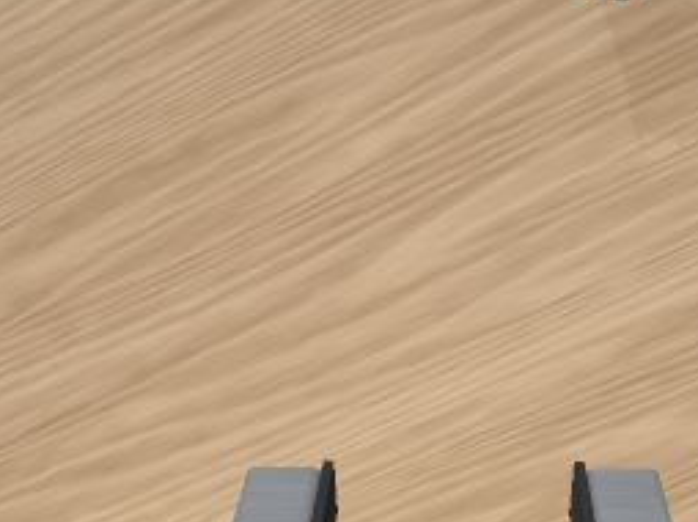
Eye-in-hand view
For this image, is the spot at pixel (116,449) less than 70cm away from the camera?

yep

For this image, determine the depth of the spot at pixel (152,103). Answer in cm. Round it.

31cm

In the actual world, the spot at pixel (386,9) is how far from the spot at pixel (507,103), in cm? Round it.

5cm

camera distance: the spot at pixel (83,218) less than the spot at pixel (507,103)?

nope

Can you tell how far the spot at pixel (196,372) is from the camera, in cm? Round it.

32cm

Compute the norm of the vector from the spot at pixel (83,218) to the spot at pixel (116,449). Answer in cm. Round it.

9cm

